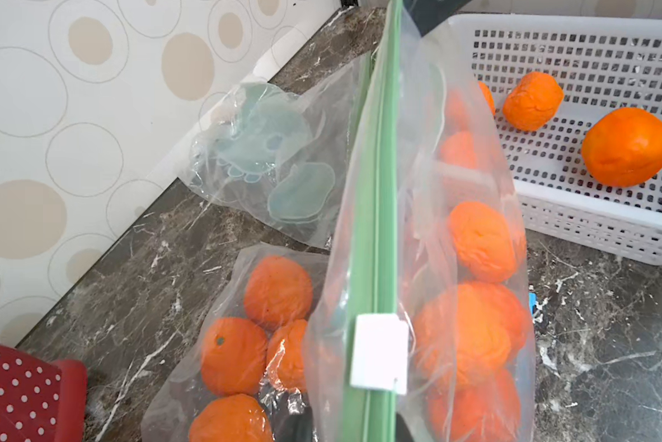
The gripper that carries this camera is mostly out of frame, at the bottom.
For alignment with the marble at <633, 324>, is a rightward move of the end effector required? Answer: yes
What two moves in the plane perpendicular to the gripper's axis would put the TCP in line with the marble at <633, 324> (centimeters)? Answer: right by 26.6 / down by 15.0
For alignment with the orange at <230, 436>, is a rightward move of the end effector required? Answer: no
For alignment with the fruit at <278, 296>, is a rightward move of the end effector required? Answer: no
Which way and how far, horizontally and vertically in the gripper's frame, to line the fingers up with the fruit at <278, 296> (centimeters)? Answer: left by 6.5 / down by 14.9
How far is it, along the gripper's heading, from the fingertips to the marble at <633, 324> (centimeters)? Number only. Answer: 20.3
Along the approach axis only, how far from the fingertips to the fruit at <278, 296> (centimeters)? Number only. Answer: 24.1
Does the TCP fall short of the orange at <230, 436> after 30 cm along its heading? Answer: no
